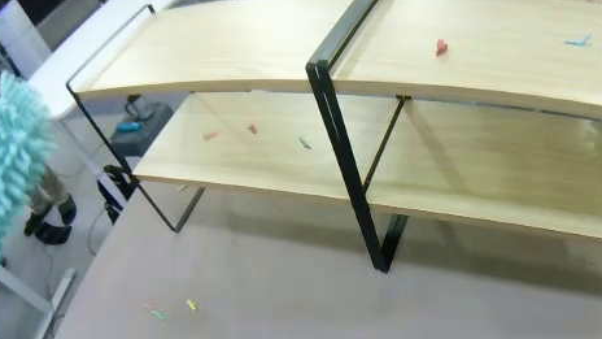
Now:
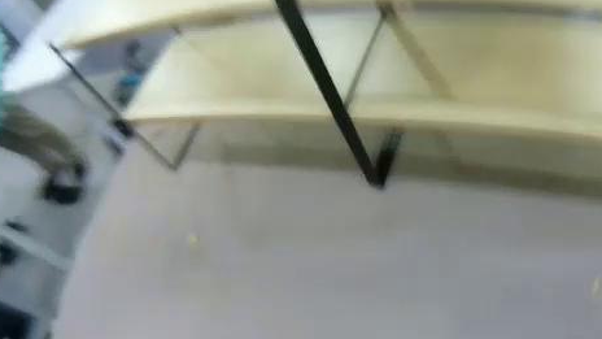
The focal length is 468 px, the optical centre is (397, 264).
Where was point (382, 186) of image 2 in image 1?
[386, 269]
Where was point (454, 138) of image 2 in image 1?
[458, 229]
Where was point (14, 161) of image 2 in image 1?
hidden
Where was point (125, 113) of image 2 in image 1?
[135, 168]
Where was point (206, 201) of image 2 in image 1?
[207, 268]
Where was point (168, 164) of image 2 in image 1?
[169, 224]
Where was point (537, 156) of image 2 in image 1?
[537, 251]
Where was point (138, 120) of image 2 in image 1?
[147, 176]
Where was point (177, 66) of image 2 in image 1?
[191, 128]
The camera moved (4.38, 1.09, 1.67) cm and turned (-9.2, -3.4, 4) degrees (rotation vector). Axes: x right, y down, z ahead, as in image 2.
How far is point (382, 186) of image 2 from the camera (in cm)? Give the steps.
In image 1: (386, 269)
Lens distortion: small
With the camera's turn undone = (386, 269) rotated by (9.2, 3.4, -4) degrees = (412, 193)
Disparity in x = 412 - 382 = 30 px
Pixels from centre = 412 - 397 = 15 px
Depth = (focal length × move right - pixels from centre × move ahead) / disparity = (468 × 4.38 - 15 × 1.67) / 30 = (2049.84 - 25.05) / 30 = 2024.79 / 30 = 67.5 cm
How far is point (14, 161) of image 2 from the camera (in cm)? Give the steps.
In image 1: hidden, so can't triangulate
Depth by eye ≈ 266.5 cm
